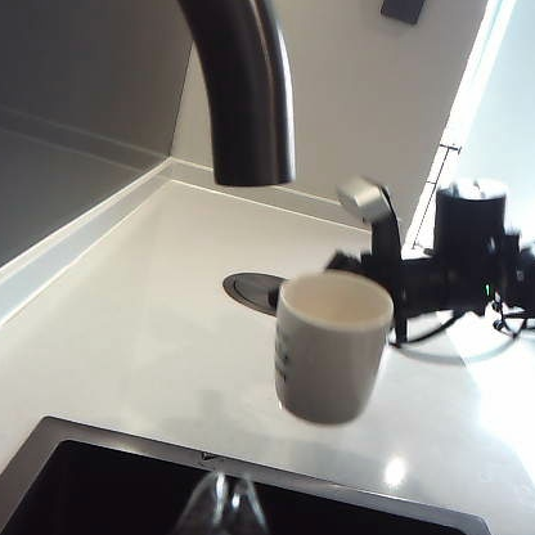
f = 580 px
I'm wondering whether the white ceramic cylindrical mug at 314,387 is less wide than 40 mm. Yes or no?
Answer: no
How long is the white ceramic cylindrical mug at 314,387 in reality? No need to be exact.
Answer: 122 mm
